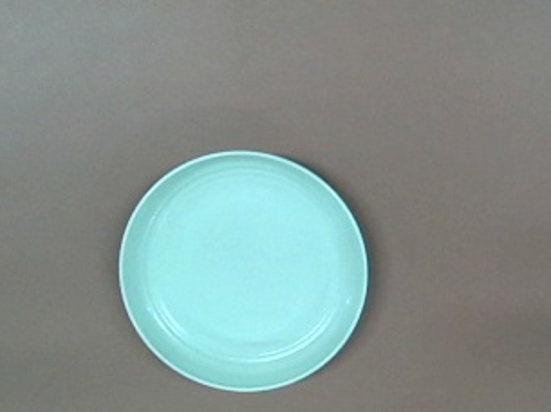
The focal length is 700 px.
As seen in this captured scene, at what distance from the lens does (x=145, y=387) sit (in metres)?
0.622

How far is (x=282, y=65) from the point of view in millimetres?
562

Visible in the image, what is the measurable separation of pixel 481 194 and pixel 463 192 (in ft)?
0.049

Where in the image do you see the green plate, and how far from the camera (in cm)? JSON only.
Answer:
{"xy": [244, 271], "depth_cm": 58.8}

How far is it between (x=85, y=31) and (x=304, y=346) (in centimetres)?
30.9

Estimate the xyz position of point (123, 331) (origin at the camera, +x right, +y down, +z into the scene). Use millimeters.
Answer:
(-127, 107, 615)

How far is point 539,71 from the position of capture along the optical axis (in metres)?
0.537

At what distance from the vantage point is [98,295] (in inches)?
24.13

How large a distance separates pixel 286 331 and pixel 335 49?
0.236 metres

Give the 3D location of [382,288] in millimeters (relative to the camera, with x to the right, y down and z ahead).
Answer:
(90, 69, 581)

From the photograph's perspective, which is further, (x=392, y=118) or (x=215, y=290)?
(x=215, y=290)

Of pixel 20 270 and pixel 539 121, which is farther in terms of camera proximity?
pixel 20 270

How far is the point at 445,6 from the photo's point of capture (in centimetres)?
53.8

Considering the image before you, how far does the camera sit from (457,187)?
55.9cm

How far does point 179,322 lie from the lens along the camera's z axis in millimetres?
598

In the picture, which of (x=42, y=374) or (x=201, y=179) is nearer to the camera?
(x=201, y=179)

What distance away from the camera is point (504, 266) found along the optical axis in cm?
56.5

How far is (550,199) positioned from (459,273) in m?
0.096
